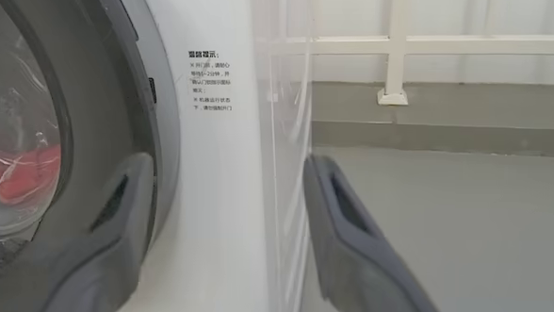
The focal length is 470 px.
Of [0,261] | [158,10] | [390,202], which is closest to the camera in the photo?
[158,10]

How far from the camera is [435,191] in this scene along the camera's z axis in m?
0.992

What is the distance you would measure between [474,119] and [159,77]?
0.968m

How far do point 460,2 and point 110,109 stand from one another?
39.42 inches

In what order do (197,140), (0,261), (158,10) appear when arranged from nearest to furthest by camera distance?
(158,10)
(197,140)
(0,261)

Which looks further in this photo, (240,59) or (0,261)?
(0,261)

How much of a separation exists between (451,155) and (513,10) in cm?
35.5

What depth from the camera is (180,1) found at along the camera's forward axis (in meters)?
0.287

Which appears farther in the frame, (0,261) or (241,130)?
(0,261)

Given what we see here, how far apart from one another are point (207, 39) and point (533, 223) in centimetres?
80.5

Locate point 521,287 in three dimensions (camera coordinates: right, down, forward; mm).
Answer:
(367, 195, 783)

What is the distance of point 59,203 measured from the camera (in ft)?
1.162

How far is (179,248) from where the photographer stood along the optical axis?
0.402 m

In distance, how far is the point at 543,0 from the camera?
1059 mm

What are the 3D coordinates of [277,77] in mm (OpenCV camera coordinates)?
(0, -64, 372)

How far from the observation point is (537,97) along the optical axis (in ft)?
3.894

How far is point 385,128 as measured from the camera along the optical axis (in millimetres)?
1117

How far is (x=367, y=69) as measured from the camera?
1186 mm

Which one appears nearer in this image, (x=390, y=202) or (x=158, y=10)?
(x=158, y=10)

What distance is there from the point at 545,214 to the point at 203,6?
852 millimetres

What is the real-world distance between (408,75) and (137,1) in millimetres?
1036

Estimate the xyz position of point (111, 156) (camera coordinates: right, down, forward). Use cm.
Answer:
(-11.4, 0.1, 31.0)

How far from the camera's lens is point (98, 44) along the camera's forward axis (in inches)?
10.29
